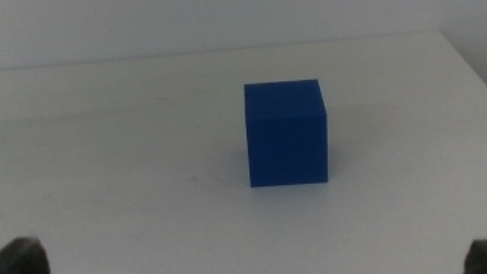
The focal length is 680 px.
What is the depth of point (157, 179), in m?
0.468
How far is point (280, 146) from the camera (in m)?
0.436
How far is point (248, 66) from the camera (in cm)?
63.0
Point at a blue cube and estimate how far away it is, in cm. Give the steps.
Pixel: (284, 134)
Edge pixels: (283, 82), (290, 184)
Size in pixels = √((290 - 283)² + (184 - 82)²) = 102 px
Actual size ≈ 7.0 cm
Distance from the camera = focal length × actual size / size in pixels = 680 × 7.0 / 102 = 46.7 cm
